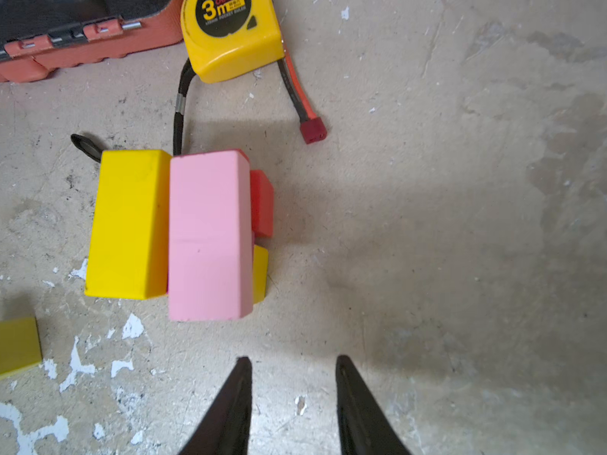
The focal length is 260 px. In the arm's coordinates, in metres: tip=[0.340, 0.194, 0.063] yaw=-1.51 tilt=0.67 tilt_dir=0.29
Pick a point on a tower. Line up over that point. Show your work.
Tower: at (208, 236)
Where the gripper would land: (305, 339)
Offset right in the image ~ -0.029 m
Offset up in the image ~ 0.047 m
Image right, in the arm's axes = (cos(yaw), sin(yaw)) = (cos(-1.51), sin(-1.51)) = (0.061, -0.998)
Image up, in the arm's axes = (-sin(yaw), cos(yaw)) = (0.998, 0.061)
Move = offset right * image right + offset up * image up = -0.029 * (0.061, -0.998) + 0.047 * (0.998, 0.061) = (0.045, 0.032) m
Goal = tip + move = (0.340, 0.194) + (0.045, 0.032) = (0.385, 0.226) m
Distance to move = sqrt(0.045**2 + 0.032**2) = 0.055 m
Lined up to begin with (within 0.02 m)? 0.055 >= 0.02, so no
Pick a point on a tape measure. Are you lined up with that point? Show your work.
Tape measure: at (232, 35)
Where the gripper would land: (305, 339)
Offset right in the image ~ -0.036 m
Offset up in the image ~ 0.162 m
Image right, in the arm's axes = (cos(yaw), sin(yaw)) = (cos(-1.51), sin(-1.51)) = (0.061, -0.998)
Image up, in the arm's axes = (-sin(yaw), cos(yaw)) = (0.998, 0.061)
Move = offset right * image right + offset up * image up = -0.036 * (0.061, -0.998) + 0.162 * (0.998, 0.061) = (0.159, 0.046) m
Goal = tip + move = (0.340, 0.194) + (0.159, 0.046) = (0.499, 0.240) m
Distance to move = sqrt(0.159**2 + 0.046**2) = 0.166 m
Lined up (within 0.02 m)? 0.166 >= 0.02, so no
